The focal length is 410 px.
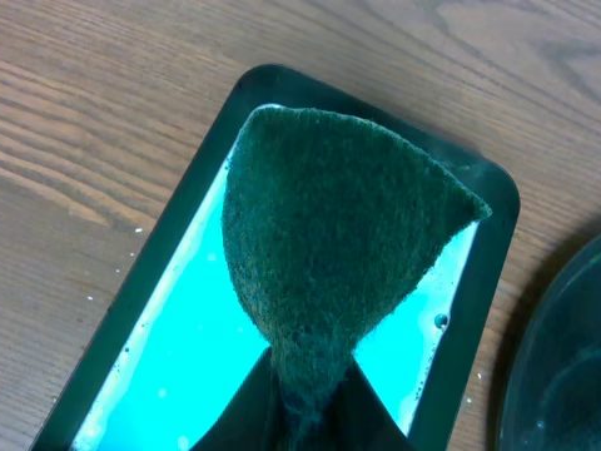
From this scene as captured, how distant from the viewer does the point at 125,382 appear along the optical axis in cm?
22.9

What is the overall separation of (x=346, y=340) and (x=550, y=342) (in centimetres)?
25.1

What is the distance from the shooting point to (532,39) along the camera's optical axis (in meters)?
0.321

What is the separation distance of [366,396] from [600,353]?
275 millimetres

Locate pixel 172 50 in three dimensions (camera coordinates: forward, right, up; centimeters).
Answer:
(28.7, -9.0, 12.3)

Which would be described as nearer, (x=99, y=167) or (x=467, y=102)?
(x=99, y=167)

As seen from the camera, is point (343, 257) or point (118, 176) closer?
point (343, 257)

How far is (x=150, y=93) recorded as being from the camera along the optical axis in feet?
0.909

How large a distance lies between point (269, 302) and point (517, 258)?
255 millimetres

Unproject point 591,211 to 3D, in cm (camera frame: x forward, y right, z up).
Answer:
(29.1, 21.3, 1.1)

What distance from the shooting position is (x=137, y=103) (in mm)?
275

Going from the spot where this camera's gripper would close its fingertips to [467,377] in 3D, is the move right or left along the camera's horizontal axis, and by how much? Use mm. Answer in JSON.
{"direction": "right", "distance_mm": 89}

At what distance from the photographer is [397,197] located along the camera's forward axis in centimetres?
7.8

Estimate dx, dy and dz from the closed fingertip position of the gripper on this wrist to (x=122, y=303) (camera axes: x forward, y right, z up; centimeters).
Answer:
(11.8, -9.4, -0.7)

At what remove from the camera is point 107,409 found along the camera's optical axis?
0.736 feet

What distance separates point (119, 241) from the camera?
25.2 centimetres

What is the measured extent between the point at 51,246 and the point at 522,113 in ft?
1.112

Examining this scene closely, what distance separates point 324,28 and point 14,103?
219 millimetres

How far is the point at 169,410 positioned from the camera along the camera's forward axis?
22.9cm

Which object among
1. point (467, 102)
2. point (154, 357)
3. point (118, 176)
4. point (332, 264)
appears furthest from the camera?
point (467, 102)

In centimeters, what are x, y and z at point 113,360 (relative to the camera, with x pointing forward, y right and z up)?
(22.6, -10.4, -7.5)

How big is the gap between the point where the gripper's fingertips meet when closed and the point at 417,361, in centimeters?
17.6

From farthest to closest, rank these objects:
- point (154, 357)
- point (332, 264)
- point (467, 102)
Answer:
1. point (467, 102)
2. point (154, 357)
3. point (332, 264)

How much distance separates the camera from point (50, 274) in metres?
0.244

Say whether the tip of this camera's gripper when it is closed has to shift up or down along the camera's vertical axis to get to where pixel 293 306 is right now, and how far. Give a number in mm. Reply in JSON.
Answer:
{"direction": "up", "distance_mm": 19}

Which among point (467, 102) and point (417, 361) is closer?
point (417, 361)

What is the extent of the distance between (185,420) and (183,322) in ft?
0.177
